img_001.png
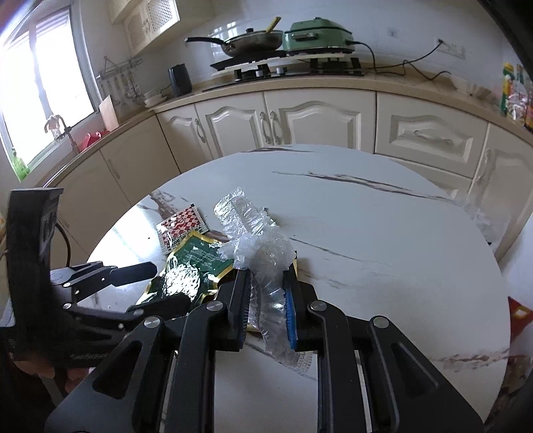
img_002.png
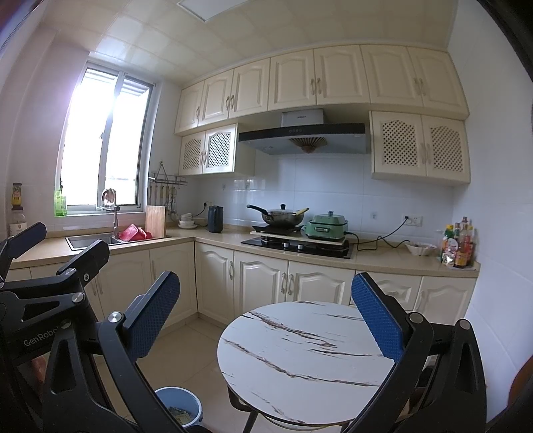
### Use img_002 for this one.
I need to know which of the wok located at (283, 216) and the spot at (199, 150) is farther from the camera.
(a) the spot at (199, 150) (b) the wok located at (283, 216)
a

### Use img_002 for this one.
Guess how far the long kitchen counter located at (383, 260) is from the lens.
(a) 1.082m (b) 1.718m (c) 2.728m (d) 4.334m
a

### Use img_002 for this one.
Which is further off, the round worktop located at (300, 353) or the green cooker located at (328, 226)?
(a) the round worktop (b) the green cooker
b

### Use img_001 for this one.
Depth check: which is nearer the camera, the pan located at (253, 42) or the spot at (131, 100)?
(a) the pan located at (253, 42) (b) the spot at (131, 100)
a

